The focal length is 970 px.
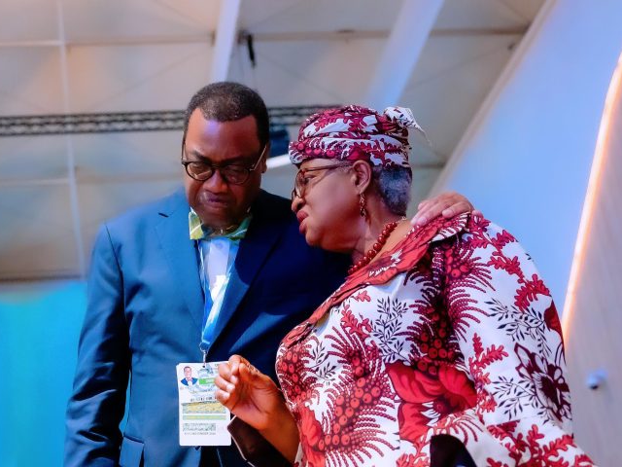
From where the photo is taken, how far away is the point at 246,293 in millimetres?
2046

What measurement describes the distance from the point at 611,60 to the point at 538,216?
107 cm

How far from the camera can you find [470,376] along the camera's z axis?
1482 mm

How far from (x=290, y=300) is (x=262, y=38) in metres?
4.52

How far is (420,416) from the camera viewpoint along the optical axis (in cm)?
149

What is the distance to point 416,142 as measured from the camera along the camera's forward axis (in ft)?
24.1

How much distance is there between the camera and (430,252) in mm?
1577

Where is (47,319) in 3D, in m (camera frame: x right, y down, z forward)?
(-1.61, 0.53, 5.95)

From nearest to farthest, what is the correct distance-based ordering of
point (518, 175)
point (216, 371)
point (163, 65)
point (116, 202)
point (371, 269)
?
point (371, 269) < point (216, 371) < point (518, 175) < point (163, 65) < point (116, 202)

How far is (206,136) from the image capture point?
2063 millimetres

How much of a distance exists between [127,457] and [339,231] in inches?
27.0

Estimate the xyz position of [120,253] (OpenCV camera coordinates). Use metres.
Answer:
(-0.42, 0.04, 2.13)

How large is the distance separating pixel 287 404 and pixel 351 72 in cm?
519

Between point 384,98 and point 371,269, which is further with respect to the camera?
point 384,98

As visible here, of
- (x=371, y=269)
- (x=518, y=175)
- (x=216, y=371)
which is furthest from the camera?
(x=518, y=175)

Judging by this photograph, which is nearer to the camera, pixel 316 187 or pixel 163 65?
pixel 316 187

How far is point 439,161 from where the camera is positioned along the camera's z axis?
25.1ft

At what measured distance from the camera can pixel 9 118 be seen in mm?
6881

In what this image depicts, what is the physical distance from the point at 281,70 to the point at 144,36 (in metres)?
0.95

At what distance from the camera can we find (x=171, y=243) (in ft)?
7.00

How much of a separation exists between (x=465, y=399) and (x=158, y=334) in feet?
2.58

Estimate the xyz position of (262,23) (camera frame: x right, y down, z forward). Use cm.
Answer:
(-31, -135, 626)

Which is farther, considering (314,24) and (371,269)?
(314,24)
